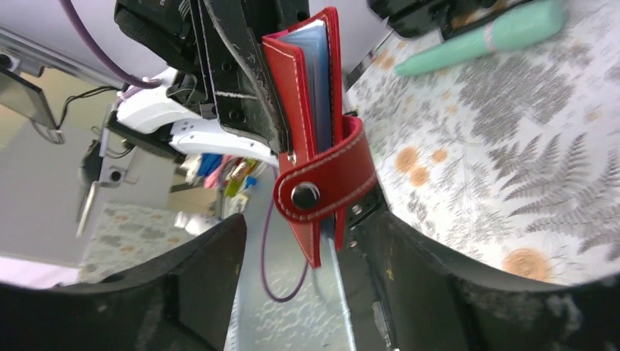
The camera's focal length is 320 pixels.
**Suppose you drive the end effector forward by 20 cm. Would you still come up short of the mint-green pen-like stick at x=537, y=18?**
Yes

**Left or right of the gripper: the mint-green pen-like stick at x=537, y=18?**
Right

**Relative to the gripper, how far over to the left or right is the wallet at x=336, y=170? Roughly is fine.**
Right by 1 cm

